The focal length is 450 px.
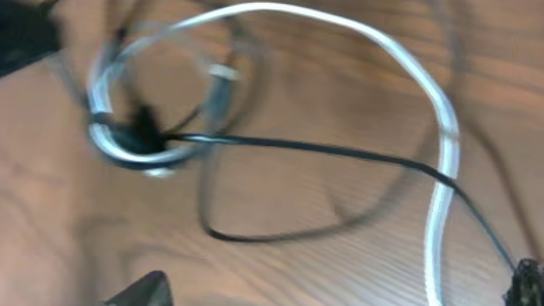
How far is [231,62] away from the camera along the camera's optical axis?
0.43 meters

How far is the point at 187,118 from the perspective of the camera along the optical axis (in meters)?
0.45

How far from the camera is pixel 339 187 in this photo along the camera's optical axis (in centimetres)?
32.3

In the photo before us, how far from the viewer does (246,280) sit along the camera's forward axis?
0.36m

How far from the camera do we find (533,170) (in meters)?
0.24

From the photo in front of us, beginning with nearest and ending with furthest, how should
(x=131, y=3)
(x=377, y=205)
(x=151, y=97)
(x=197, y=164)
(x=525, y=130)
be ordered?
(x=525, y=130) → (x=377, y=205) → (x=197, y=164) → (x=151, y=97) → (x=131, y=3)

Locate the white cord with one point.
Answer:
[446, 152]

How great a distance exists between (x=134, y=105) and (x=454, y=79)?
1.152ft

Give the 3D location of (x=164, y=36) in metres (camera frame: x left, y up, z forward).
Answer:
(0.116, 0.129, 0.508)

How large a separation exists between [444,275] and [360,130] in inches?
4.66

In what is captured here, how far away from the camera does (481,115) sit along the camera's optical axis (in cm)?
27.0

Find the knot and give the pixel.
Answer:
[144,138]

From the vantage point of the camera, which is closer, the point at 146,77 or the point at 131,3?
the point at 146,77

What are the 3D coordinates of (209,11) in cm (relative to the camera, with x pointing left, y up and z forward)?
(6.3, 14.7, 47.1)

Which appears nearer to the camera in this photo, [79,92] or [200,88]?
[200,88]

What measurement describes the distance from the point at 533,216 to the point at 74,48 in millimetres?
598

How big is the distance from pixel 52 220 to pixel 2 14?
0.41 m

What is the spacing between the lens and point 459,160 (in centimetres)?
27.2

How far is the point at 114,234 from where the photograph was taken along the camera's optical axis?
0.48m
